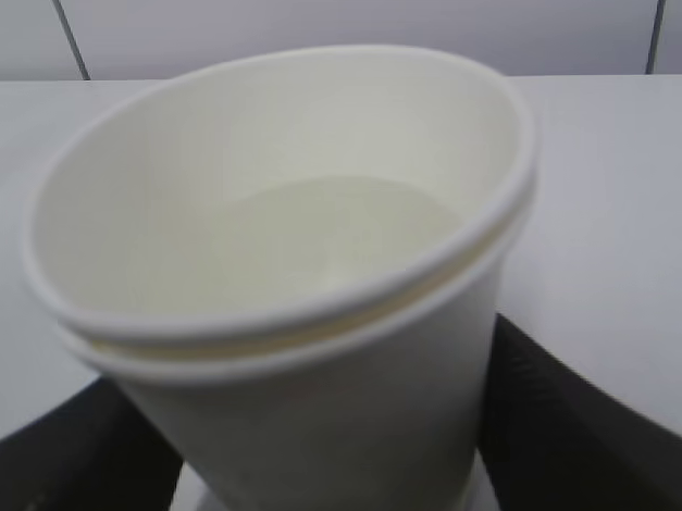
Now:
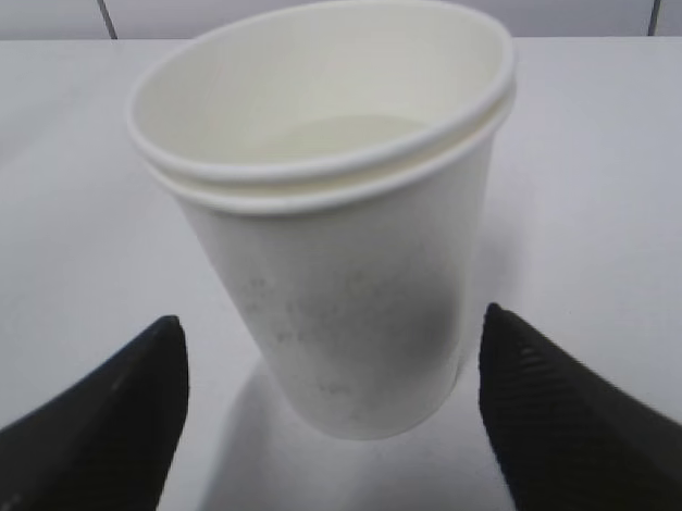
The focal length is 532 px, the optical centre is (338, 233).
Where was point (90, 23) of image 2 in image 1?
[61, 63]
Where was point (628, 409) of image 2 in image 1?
on the gripper
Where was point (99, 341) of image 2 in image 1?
hidden
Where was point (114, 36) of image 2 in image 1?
[86, 76]
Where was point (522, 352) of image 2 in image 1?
on the gripper
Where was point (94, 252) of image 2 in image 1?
[37, 329]
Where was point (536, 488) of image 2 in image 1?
on the gripper
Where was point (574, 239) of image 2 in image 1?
[591, 313]
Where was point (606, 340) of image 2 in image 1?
hidden
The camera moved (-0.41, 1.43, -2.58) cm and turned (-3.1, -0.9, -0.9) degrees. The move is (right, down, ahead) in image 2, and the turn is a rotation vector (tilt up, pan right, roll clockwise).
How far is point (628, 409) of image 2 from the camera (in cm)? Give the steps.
Match in image 1: it moves with the camera, so can't triangulate
Estimated depth ≈ 7.7 cm
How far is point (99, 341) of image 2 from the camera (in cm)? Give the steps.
Match in image 1: hidden, so can't triangulate
Estimated depth ≈ 18.1 cm
